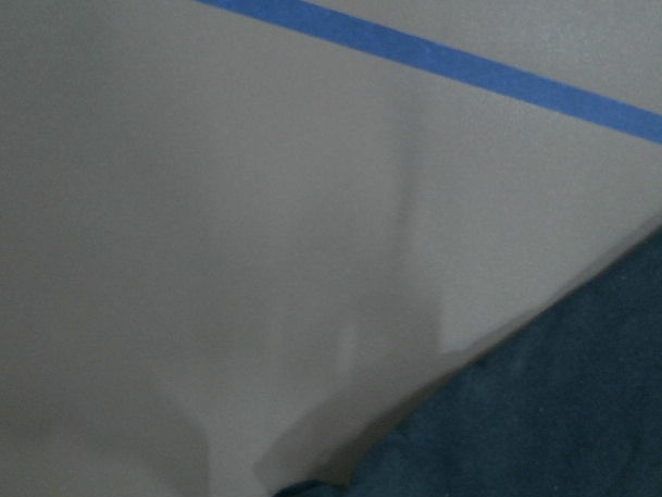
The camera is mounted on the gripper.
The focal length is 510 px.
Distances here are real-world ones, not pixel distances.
the spot at (631,216) to the spot at (526,179) straight line: 4.1 cm.
estimated 3D distance, the spot at (327,72) to the spot at (154,239): 7.6 cm.
dist the spot at (357,226) to the spot at (133,244): 7.0 cm.
the spot at (327,72) z-depth: 16.2 cm.
measured depth of the spot at (357,226): 16.5 cm.
